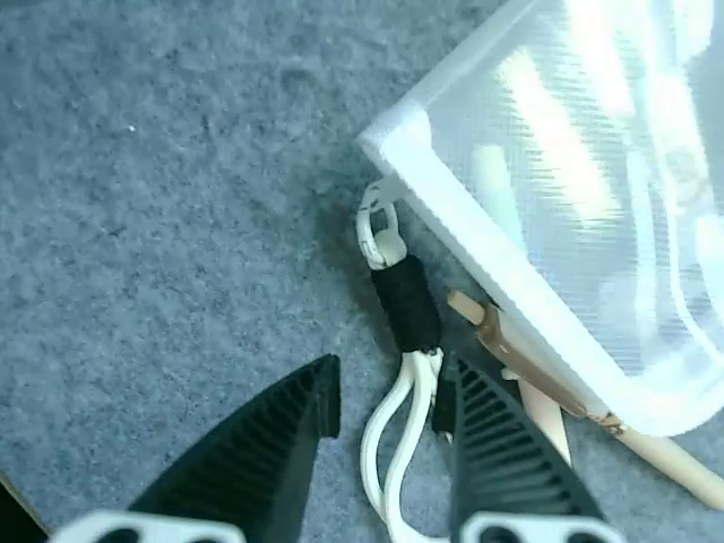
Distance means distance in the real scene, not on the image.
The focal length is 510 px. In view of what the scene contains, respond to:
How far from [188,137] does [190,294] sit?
0.052 metres

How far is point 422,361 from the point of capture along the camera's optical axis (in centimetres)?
17.1

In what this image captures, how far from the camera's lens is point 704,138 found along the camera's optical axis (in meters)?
0.173

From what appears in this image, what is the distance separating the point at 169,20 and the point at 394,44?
0.233 ft

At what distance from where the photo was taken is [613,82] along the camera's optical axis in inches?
6.43

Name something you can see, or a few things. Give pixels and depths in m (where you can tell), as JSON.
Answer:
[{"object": "white zip-pull ring", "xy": [381, 226]}, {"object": "black sleeve", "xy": [407, 303], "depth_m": 0.165}, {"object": "white cord", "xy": [390, 442]}]

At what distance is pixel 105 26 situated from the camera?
0.160 meters

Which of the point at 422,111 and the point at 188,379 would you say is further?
the point at 188,379

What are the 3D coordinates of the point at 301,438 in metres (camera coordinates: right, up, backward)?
(-0.015, -0.034, -0.104)

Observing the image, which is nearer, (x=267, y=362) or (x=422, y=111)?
(x=422, y=111)

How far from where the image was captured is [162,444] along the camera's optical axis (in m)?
0.182

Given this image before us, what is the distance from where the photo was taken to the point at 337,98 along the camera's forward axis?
0.166 meters

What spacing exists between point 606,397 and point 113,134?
169mm

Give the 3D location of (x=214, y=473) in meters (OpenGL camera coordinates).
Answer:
(-0.027, -0.034, -0.087)

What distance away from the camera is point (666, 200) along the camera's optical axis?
171mm

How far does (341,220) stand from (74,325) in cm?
9.8

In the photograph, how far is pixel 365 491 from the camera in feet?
0.607

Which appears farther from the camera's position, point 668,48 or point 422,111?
point 668,48
